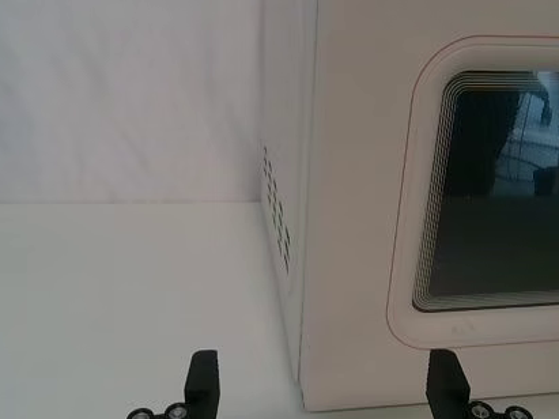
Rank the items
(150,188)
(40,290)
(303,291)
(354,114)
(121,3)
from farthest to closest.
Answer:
(150,188) → (121,3) → (40,290) → (303,291) → (354,114)

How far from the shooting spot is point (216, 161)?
0.562 meters

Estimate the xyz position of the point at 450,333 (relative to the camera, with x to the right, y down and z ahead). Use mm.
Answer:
(90, 65, 285)

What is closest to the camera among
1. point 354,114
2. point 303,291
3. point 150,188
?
point 354,114

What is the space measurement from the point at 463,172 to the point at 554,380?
0.147 metres

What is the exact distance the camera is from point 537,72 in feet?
0.750

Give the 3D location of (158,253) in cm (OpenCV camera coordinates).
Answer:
(-10.5, 3.8, 47.4)

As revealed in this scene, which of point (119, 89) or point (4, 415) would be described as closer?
point (4, 415)

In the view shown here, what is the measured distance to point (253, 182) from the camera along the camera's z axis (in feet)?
1.887

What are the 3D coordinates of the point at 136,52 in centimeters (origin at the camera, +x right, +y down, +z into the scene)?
(-13.5, -14.8, 50.5)

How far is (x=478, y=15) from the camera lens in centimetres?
21.1

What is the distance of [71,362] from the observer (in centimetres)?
34.3

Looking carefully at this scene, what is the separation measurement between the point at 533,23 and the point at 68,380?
0.313 m

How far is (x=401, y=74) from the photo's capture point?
22.0cm

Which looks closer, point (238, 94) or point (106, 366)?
point (106, 366)

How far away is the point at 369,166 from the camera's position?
0.781 ft

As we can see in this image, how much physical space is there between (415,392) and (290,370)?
7.9 cm

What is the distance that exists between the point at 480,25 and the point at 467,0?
1.2cm

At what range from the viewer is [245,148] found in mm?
558

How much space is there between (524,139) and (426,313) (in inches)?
3.96

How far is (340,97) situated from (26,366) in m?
0.258

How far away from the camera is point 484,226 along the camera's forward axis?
0.265m

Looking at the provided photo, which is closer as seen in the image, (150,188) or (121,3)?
(121,3)
